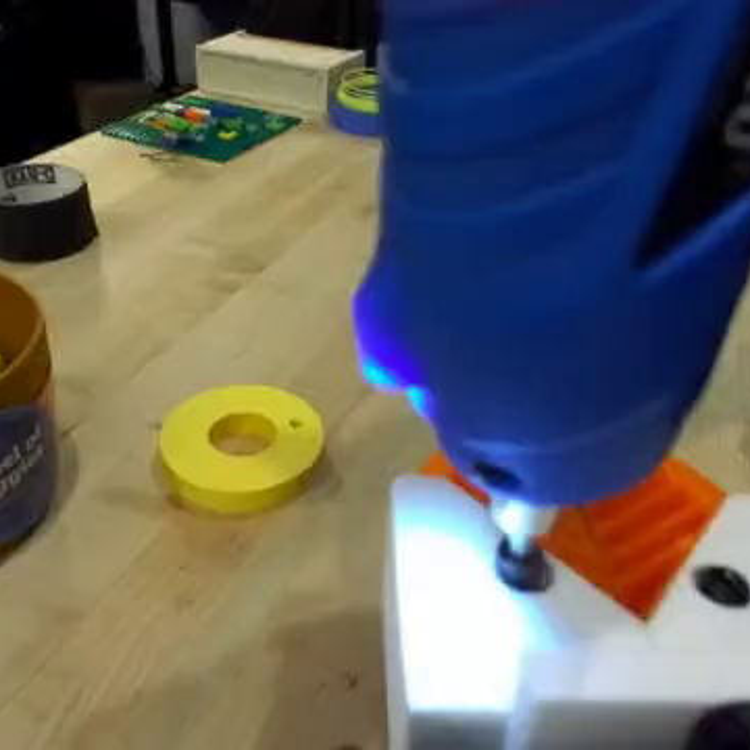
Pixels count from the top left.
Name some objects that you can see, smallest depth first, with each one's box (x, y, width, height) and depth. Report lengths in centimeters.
yellow ring: [158, 385, 167, 130], 38.3 cm
green circuit board: [102, 96, 198, 66], 83.7 cm
blue tape roll: [329, 94, 54, 44], 85.7 cm
yellow ring: [335, 69, 44, 46], 89.4 cm

